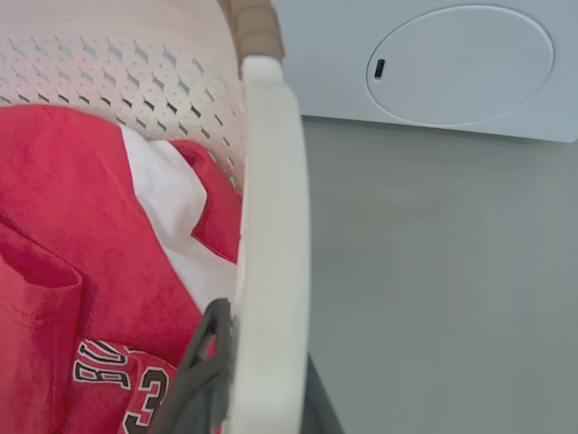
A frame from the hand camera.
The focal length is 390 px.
camera-to-clothes near x=33, y=272 distance	144 millimetres
the spot at pixel x=9, y=322 z-depth	133 millimetres
camera depth of the spot at pixel x=387, y=345	206 millimetres
measured depth of the spot at pixel x=194, y=103	157 millimetres
